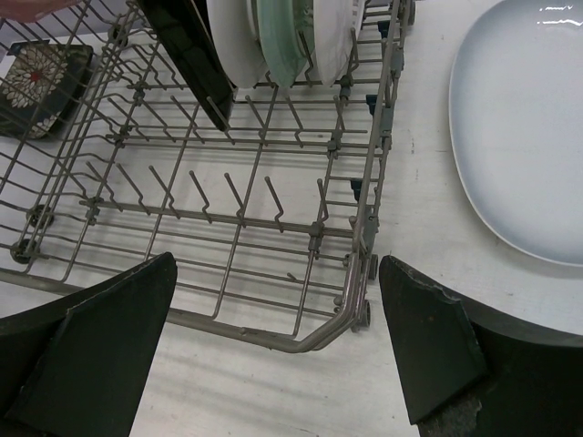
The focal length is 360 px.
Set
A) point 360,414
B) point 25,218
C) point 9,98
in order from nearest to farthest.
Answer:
point 360,414 < point 25,218 < point 9,98

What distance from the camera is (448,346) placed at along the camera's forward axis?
0.09 metres

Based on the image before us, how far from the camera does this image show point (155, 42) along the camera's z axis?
0.57 meters

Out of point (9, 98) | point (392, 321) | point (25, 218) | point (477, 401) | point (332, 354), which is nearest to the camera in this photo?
point (477, 401)

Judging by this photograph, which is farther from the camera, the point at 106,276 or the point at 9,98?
the point at 9,98

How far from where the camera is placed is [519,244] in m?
0.32

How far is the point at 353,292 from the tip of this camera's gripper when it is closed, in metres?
0.09

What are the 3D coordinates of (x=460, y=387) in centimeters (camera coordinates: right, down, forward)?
(3.9, 3.8, 8.1)

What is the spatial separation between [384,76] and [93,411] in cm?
26.2

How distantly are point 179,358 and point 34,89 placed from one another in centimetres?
57.8

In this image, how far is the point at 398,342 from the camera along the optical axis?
0.414 ft

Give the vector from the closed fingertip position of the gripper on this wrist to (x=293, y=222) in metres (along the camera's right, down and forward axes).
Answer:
(0.008, -0.018, 0.264)

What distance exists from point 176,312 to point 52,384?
0.577 feet

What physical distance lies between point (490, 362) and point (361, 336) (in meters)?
0.30

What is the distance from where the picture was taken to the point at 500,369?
0.07 m

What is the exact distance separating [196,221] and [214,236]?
34mm

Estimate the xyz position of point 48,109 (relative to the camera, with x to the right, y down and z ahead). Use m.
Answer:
(-0.393, -0.185, 0.570)

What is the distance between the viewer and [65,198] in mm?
531

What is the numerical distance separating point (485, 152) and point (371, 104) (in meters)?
0.15

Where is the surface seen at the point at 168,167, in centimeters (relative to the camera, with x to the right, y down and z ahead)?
(-16.7, -7.6, 48.4)

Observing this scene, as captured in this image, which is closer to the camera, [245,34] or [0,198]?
[245,34]

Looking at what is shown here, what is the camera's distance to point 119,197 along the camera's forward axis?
0.49 meters

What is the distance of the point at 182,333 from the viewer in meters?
0.41

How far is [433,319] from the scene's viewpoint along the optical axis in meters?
0.10

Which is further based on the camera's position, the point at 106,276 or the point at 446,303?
the point at 106,276

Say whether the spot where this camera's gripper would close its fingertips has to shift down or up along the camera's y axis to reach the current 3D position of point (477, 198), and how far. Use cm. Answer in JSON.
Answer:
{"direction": "up", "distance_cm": 4.2}

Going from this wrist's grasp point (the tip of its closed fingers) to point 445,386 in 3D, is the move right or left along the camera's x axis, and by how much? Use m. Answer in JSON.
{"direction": "right", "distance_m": 0.045}
